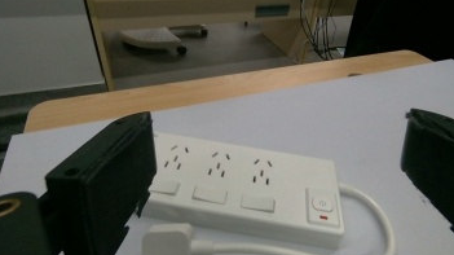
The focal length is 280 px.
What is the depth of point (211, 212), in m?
0.241
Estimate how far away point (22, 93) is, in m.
1.244
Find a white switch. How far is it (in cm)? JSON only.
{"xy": [260, 203], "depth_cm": 24.9}
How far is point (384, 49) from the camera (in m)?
1.481
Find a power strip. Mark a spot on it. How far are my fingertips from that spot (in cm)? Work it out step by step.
Where the fingertips would meet: at (272, 125), depth: about 11.4 cm
Power strip: at (241, 189), depth: about 26.1 cm
Forward = object depth - fingertip depth = 26.1 - 11.4 = 14.7 cm
Right of the fingertips: about -1.7 cm
Down from the fingertips: about 7.0 cm
Total distance = sqrt(forward^2 + right^2 + down^2) = sqrt(14.7^2 + (-1.7)^2 + 7.0^2) = 16.4 cm
